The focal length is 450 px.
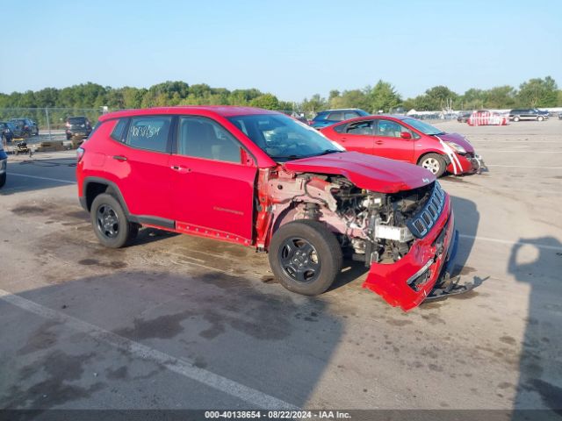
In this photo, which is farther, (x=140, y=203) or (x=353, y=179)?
(x=140, y=203)

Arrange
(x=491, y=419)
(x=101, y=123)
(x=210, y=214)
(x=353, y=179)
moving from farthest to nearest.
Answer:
(x=101, y=123) > (x=210, y=214) > (x=353, y=179) > (x=491, y=419)

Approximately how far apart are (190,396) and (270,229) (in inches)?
85.3

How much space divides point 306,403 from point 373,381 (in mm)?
541

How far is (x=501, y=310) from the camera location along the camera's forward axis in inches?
167

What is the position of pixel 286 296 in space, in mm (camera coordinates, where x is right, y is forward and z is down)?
(58, 4602, 879)

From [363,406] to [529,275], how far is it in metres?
3.19

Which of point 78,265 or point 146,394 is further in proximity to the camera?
point 78,265

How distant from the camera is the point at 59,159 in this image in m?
18.3

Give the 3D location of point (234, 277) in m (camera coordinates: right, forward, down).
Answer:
(-0.53, 5.15, 0.76)

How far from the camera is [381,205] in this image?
13.9ft

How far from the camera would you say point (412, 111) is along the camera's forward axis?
7331 centimetres

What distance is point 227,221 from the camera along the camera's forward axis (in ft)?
16.5

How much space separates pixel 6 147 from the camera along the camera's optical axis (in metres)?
23.7

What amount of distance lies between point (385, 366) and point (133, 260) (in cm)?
369

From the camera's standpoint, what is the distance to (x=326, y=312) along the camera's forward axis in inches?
167

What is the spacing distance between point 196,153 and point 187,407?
3064 millimetres

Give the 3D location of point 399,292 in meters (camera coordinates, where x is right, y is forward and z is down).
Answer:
(1.06, 4.06, 0.74)

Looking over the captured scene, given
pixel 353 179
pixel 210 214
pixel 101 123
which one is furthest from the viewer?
pixel 101 123

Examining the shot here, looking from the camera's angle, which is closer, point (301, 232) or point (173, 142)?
point (301, 232)

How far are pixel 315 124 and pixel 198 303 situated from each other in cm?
1565

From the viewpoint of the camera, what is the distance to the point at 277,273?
4.66 m

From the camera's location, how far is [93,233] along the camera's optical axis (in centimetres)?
720
